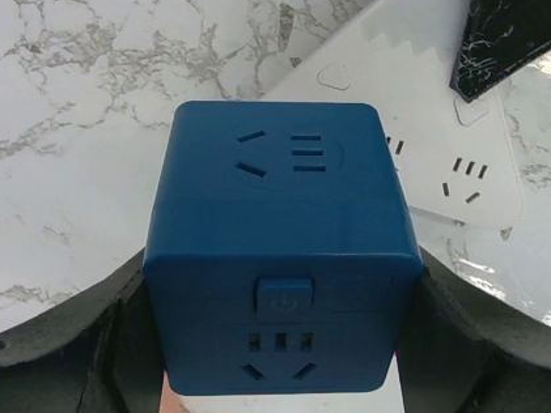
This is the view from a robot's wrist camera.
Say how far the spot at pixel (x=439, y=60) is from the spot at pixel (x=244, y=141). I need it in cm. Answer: Best guess: 13.5cm.
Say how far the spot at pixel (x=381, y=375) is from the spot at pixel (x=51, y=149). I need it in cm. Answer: Best guess: 26.0cm.
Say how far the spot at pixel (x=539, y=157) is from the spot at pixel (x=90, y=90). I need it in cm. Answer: Best guess: 26.1cm.
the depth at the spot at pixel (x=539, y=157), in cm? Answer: Estimated at 27.3cm.
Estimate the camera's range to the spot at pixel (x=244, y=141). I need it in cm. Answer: Looks like 13.2cm.
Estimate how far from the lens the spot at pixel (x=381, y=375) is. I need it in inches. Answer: Depth: 5.3in.
